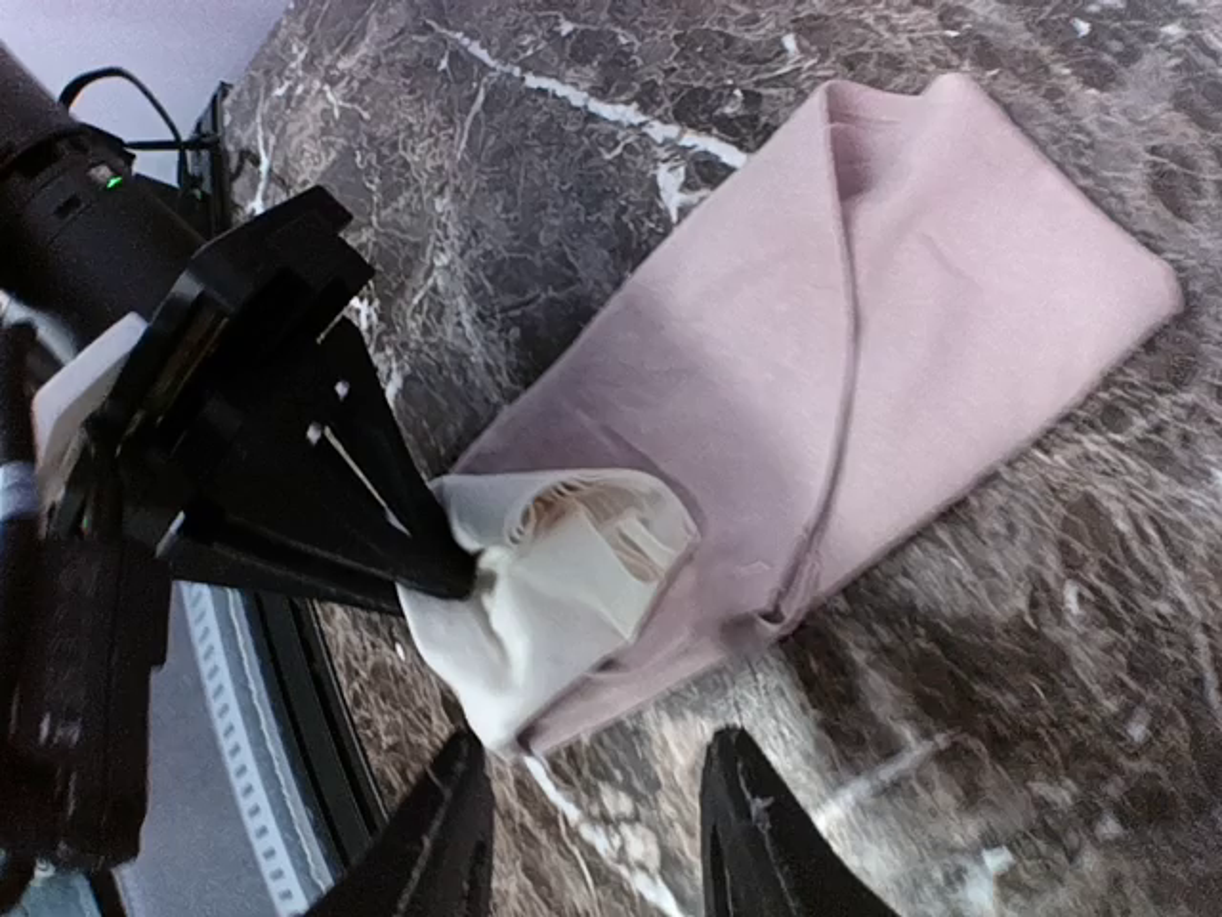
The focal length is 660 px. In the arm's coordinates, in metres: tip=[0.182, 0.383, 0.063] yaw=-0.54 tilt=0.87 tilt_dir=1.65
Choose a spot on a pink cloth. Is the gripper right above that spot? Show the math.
Pink cloth: pixel (898, 295)
Going straight down, the gripper lands at: (595, 791)
Gap right in the picture ~ 0.046 m
Gap up in the picture ~ 0.092 m
Picture right, in the arm's axes = (cos(yaw), sin(yaw)) = (cos(-0.54), sin(-0.54)) = (0.858, -0.514)
Picture up, in the arm's axes = (-sin(yaw), cos(yaw)) = (0.514, 0.858)
Move = gap right * picture right + gap up * picture up = 0.046 * (0.858, -0.514) + 0.092 * (0.514, 0.858) = (0.087, 0.055) m
New position = tip + move = (0.182, 0.383) + (0.087, 0.055) = (0.269, 0.438) m
Distance to move = sqrt(0.087**2 + 0.055**2) = 0.103 m
Lined up (within 0.02 m)? 0.103 >= 0.02, so no
